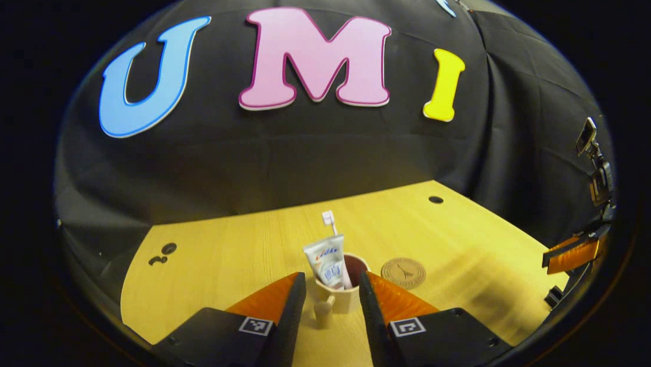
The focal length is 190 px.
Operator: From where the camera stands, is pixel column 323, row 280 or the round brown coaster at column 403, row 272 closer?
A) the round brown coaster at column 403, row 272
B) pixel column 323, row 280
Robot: B
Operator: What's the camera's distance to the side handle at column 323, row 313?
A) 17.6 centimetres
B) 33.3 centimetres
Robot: A
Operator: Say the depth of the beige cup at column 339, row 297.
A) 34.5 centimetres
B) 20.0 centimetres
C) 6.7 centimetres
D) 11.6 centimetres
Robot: B
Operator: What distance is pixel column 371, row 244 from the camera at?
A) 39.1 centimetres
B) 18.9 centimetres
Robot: A
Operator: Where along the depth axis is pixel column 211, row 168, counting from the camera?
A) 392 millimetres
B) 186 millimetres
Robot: A
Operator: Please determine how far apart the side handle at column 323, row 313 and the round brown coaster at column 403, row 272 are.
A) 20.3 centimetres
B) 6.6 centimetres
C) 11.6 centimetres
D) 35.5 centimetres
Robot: A
